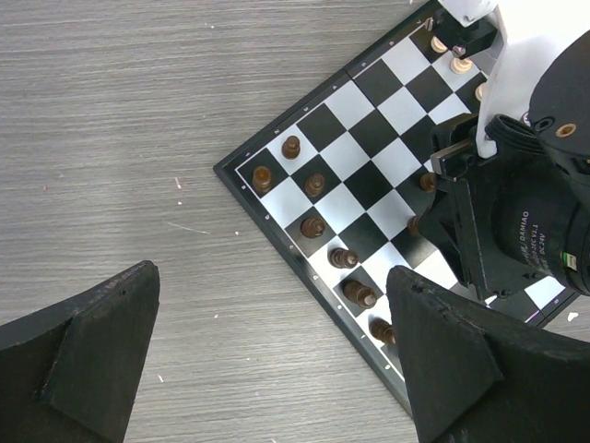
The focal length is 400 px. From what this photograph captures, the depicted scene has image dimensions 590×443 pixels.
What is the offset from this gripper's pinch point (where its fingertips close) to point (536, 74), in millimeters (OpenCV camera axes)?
(109, -80, 20)

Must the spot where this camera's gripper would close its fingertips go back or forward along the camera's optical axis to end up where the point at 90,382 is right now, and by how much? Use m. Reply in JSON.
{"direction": "back", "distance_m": 0.057}

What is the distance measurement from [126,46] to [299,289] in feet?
0.863

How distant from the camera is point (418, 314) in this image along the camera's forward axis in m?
0.115

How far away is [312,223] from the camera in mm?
300

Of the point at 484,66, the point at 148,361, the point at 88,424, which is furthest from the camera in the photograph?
the point at 148,361

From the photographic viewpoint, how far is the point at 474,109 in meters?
0.352

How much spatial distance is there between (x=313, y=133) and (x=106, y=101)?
18.4cm

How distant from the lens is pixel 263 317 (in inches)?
13.39

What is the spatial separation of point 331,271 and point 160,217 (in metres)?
0.153

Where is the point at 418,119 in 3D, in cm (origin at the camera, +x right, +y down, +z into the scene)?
(10.5, -8.8, 34.7)

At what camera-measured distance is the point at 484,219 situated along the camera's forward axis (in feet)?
0.642

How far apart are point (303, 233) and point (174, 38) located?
0.209 m

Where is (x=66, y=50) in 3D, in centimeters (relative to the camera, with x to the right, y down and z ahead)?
(-20.2, -15.2, 34.3)

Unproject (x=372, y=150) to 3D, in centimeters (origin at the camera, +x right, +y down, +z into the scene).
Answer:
(6.6, -6.0, 34.2)

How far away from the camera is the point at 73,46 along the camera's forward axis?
1.126 ft

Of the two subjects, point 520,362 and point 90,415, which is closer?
point 520,362

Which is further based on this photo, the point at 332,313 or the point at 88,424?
the point at 332,313

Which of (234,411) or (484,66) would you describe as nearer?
(484,66)

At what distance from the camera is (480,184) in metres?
0.188

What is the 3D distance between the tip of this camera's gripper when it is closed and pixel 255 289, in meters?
0.198

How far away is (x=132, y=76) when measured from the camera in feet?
1.134

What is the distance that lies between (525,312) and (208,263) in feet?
0.895

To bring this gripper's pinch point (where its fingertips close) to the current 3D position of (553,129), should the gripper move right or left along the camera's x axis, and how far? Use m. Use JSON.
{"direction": "right", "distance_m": 0.075}

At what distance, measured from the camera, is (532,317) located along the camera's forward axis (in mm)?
343

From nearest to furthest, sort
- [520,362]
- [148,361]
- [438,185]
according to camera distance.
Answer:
[520,362] < [438,185] < [148,361]
